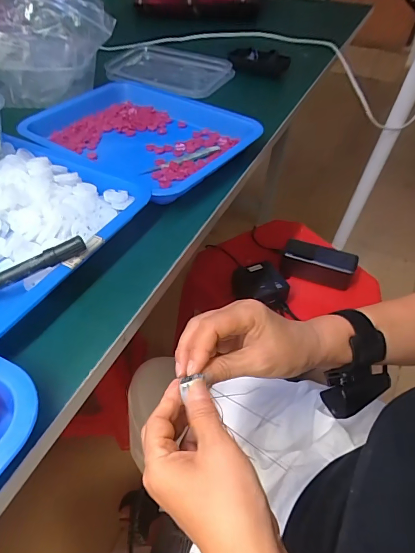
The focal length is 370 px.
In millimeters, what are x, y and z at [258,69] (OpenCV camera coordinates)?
(85, -359, 722)

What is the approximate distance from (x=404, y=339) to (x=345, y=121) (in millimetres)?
1611

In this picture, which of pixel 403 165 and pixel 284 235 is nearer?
pixel 284 235

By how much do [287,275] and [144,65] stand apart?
1.575 ft

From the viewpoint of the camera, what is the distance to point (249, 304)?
324 mm

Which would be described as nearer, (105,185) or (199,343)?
(199,343)

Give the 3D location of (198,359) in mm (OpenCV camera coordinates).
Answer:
(-8, 71, 297)

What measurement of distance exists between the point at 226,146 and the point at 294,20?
72.7cm

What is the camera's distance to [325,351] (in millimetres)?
345

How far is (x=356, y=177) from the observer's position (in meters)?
2.088

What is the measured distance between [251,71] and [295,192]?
1286 mm

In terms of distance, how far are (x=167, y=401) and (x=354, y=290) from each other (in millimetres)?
555

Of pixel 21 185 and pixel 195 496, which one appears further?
pixel 21 185

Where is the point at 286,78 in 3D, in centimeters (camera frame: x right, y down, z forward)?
(13.8, -35.0, 73.8)

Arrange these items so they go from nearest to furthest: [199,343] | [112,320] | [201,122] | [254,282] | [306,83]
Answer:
[199,343], [112,320], [201,122], [254,282], [306,83]

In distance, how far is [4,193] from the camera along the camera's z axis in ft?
1.307

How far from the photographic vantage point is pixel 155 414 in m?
0.265

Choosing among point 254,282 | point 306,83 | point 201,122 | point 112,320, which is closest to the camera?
point 112,320

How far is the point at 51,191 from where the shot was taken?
40.6cm

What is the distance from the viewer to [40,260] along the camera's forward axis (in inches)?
12.55

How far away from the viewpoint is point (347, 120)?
1762mm

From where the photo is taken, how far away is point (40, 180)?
0.401 metres

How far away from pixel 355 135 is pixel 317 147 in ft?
0.766
